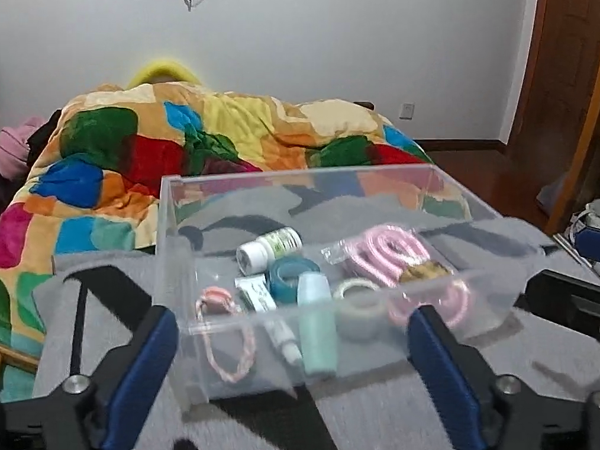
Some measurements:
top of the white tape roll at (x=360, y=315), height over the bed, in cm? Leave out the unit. 7.2
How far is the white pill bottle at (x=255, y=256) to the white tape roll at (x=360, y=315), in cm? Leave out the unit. 11.7
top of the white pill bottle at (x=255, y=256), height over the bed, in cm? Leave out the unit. 3.0
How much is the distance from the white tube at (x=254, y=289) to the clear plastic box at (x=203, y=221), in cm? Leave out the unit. 8.0
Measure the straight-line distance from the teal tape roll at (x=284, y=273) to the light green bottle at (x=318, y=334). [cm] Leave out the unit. 10.3
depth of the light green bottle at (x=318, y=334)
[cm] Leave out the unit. 18.2
